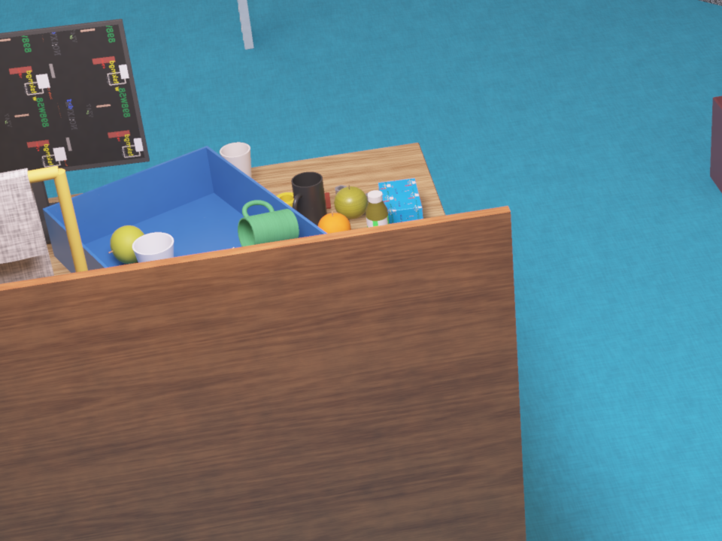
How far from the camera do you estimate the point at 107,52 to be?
315.2cm

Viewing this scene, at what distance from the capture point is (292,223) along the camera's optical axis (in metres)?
3.017

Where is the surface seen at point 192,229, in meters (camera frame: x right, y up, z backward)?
(-0.367, 0.089, -3.289)

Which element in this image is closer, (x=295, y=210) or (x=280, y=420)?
(x=280, y=420)

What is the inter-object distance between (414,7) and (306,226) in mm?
2845

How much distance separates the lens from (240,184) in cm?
326.6

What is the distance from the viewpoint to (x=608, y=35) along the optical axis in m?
5.365

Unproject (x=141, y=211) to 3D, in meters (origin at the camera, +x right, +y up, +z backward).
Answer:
(-0.484, 0.130, -3.328)

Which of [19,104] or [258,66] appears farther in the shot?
[258,66]

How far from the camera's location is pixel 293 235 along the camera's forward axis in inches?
118.97

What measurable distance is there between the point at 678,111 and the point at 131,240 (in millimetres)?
2309

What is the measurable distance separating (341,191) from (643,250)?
4.127 feet

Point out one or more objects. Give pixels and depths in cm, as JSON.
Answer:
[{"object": "box", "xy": [401, 200], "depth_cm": 319.4}]

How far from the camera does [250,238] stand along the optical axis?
9.983 feet

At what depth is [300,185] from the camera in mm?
3258

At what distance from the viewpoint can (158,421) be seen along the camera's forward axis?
2611 millimetres

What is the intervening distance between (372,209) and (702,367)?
1.093 m

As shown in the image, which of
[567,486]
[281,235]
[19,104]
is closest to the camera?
[281,235]
